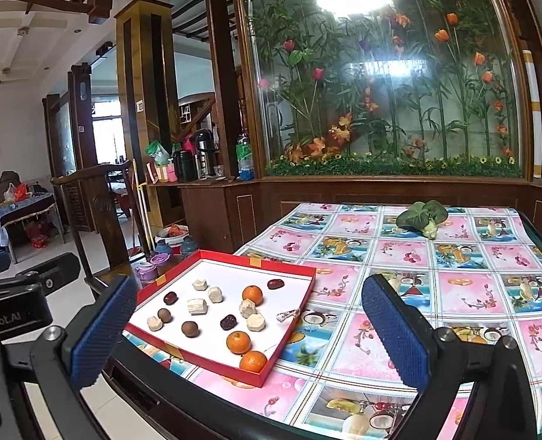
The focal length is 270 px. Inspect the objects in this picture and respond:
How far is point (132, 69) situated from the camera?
6.173ft

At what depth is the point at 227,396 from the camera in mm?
260

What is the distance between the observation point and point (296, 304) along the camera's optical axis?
42.9 centimetres

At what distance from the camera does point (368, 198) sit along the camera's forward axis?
1496mm

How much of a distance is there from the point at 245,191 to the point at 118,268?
3.152 feet

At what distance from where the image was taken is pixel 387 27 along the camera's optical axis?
116.0 centimetres

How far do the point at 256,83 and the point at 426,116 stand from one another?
1110 millimetres

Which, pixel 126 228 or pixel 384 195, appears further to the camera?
pixel 126 228

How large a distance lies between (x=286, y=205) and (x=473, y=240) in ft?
4.261

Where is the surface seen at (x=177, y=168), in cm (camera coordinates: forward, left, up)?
(187.6, 68.8, 37.9)

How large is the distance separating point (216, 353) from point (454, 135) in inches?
63.32

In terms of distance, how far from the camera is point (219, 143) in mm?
1880

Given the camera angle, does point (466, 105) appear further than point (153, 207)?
No

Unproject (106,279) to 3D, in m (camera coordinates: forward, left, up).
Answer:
(1.038, 0.741, -0.286)

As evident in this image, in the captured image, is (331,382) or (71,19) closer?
(331,382)

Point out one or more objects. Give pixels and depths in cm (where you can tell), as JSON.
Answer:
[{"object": "desk", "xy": [469, 306]}, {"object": "leafy vegetable", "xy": [421, 216], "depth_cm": 60.9}, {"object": "oranges", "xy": [238, 341], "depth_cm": 32.1}, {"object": "red tray", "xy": [281, 353], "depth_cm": 32.9}]

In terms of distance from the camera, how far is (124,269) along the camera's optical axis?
113.4 cm

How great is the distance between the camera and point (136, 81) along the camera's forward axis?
75.20 inches
